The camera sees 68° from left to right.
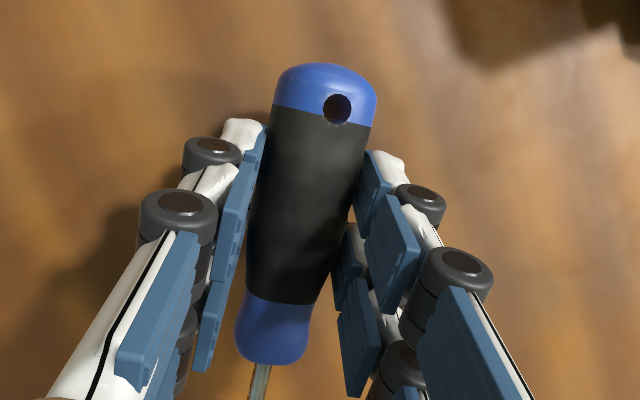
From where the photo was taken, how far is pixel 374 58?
19.8 cm

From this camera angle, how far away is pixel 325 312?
0.210 meters

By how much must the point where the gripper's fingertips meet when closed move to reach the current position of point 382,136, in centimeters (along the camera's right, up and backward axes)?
(3.3, 3.6, -5.4)

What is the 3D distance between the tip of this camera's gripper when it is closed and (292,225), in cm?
0.3

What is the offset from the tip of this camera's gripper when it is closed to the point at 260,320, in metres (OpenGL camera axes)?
(-0.013, -0.031, -0.008)

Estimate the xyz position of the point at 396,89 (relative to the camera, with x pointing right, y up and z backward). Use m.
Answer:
(0.032, 0.046, -0.201)

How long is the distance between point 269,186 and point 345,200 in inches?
0.96

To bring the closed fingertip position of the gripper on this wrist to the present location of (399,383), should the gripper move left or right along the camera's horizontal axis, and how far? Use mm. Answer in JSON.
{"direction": "right", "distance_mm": 24}

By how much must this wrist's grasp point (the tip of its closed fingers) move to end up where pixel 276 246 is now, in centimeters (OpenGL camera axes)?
(-0.7, -0.6, 0.0)

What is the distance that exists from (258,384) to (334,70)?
0.110 meters

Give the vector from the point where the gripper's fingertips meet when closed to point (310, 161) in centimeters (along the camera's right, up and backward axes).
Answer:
(0.3, 2.0, 0.5)

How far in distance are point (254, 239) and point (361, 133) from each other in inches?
1.87

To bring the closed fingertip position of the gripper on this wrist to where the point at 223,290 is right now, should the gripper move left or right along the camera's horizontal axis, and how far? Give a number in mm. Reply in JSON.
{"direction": "left", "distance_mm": 18}

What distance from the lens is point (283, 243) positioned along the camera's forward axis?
0.486 feet

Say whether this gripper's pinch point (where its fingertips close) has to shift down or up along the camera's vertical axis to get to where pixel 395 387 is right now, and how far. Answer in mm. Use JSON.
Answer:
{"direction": "down", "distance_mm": 34}

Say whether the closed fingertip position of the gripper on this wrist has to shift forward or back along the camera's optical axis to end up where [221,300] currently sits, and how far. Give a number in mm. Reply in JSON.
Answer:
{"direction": "back", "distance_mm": 32}

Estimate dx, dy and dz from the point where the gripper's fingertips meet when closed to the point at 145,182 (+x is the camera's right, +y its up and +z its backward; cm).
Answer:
(-6.4, 1.6, -4.5)

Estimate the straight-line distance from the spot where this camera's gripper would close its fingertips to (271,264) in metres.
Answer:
0.015

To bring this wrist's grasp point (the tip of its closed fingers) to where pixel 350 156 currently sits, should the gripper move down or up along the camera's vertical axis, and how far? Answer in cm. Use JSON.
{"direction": "up", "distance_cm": 2.2}

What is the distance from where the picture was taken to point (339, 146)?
14.5cm
